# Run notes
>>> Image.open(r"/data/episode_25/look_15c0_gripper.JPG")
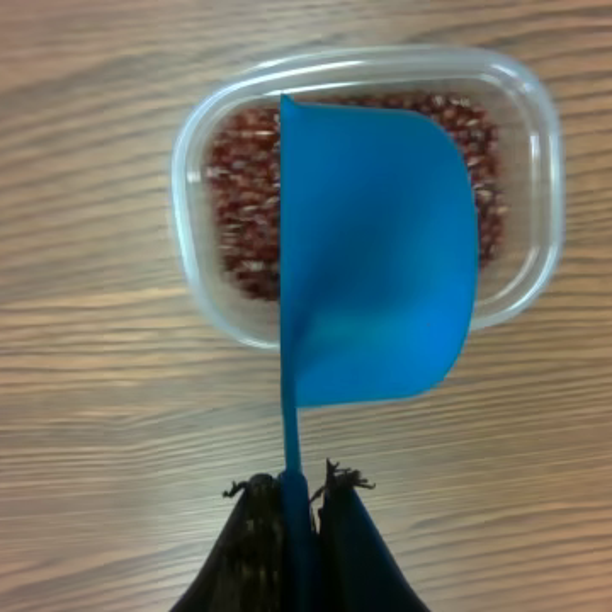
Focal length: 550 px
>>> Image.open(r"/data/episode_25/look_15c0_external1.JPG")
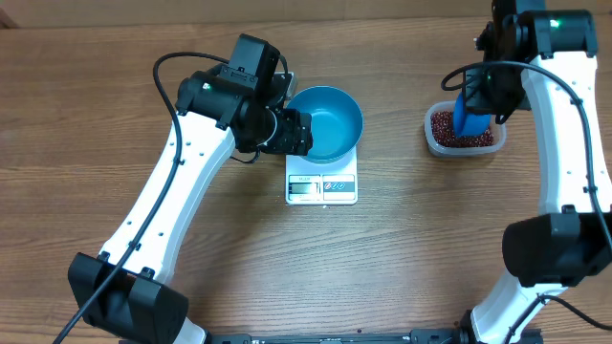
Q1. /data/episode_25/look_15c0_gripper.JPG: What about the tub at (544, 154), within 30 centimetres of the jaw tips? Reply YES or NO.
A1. YES

